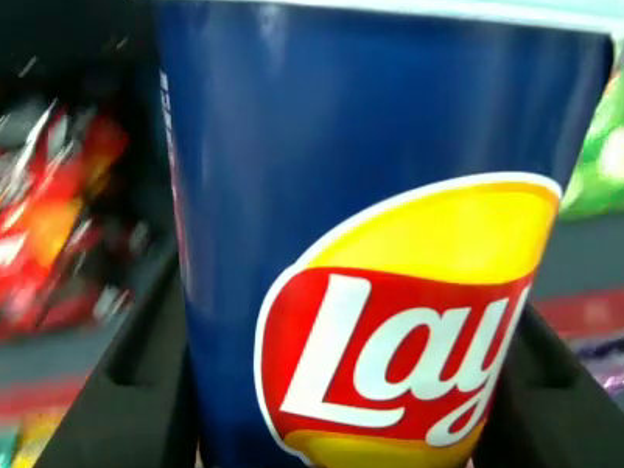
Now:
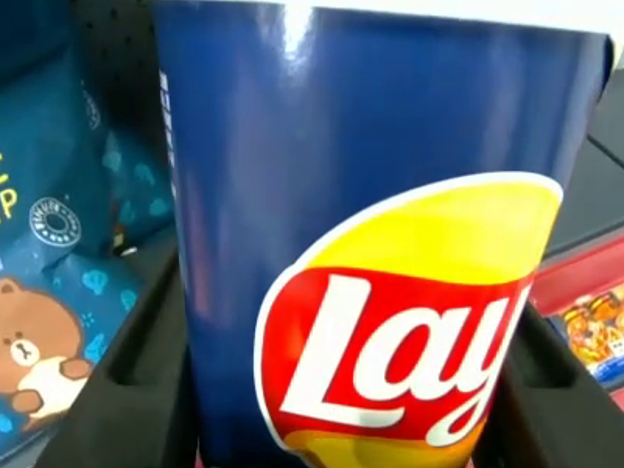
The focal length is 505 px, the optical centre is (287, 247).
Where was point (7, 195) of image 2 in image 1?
hidden
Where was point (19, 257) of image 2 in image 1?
hidden
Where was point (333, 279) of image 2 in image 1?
moved
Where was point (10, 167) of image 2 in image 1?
hidden
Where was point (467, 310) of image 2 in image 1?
on the gripper
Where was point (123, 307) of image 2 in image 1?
hidden
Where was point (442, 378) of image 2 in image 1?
on the gripper
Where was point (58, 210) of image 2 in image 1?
hidden
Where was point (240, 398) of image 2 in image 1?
on the gripper
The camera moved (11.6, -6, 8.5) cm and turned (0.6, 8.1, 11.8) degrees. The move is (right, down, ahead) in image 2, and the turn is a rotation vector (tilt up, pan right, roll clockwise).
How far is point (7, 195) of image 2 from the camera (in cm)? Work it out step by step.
Same point in image 1: hidden, so can't triangulate
Depth ≈ 30.9 cm
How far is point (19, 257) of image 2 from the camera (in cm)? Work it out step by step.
Same point in image 1: hidden, so can't triangulate
Depth ≈ 30.2 cm
